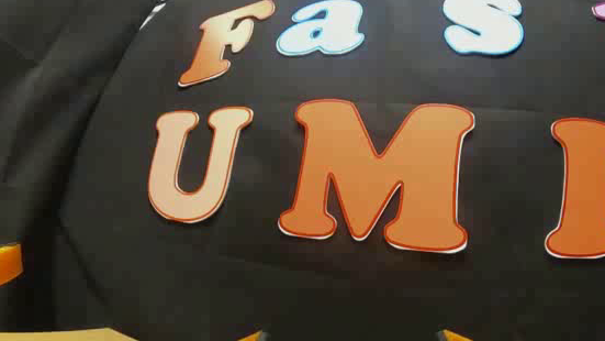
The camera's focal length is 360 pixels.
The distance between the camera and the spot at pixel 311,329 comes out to 59.2 centimeters.
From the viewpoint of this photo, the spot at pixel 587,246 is 44.3 centimeters away.
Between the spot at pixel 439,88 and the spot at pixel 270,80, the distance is 41.5 centimeters.
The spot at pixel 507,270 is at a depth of 49.0 centimeters.
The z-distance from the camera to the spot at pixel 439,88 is 68.2 centimeters.
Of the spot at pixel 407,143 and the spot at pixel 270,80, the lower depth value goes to the spot at pixel 407,143.
